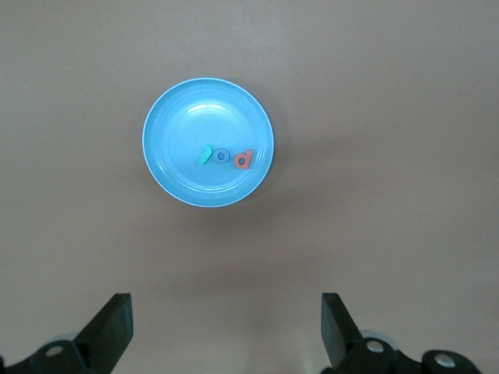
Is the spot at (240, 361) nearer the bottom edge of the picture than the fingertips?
yes

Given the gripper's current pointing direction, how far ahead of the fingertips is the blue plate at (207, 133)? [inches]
13.6 in

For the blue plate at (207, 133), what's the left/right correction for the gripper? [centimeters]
5.3 cm left

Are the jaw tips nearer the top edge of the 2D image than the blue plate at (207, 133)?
no

